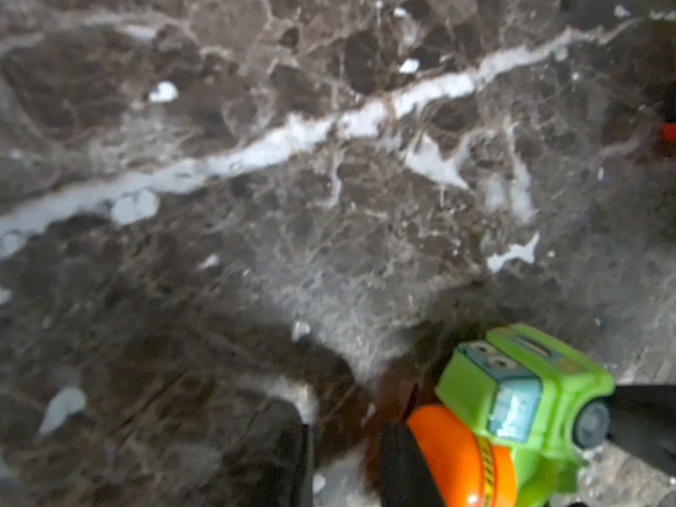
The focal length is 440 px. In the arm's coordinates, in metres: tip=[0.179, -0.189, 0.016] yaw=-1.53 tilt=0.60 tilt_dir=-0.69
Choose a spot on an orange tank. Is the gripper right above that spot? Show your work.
Orange tank: at (473, 469)
Where the gripper would land: (334, 427)
Error right in the picture ≈ 0.021 m
Error up in the picture ≈ -0.001 m
Picture right, in the arm's axes = (cos(yaw), sin(yaw)) = (cos(-1.53), sin(-1.53)) = (0.041, -0.999)
Picture up, in the arm's axes = (-sin(yaw), cos(yaw)) = (0.999, 0.041)
Move = error right · picture right + error up · picture up = 0.021 · (0.041, -0.999) + (-0.001) · (0.999, 0.041) = (0.000, -0.021) m
Target = tip + move = (0.179, -0.189) + (0.000, -0.021) = (0.179, -0.210) m
Length of the move = √(0.000² + (-0.021)²) = 0.021 m
Lined up (within 0.02 m)? 0.021 ≥ 0.02, so no
